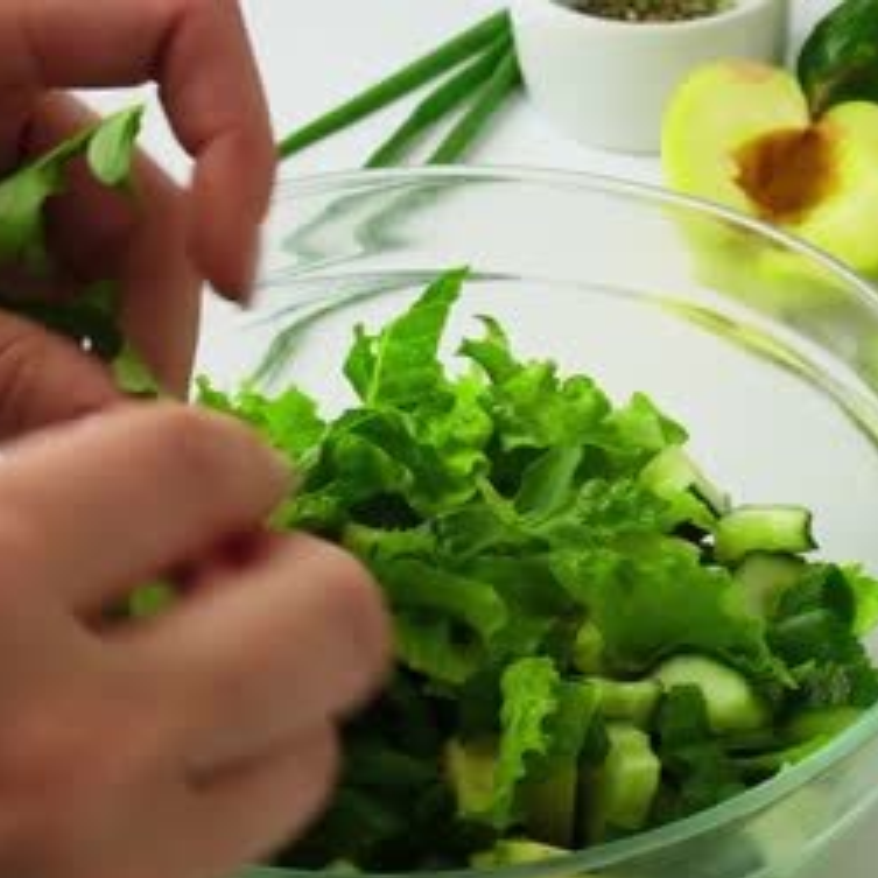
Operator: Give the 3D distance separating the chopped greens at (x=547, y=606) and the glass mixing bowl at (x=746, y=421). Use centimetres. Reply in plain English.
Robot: Looks like 12.2 cm.
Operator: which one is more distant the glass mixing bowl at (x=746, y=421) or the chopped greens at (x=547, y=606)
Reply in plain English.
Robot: Probably the glass mixing bowl.
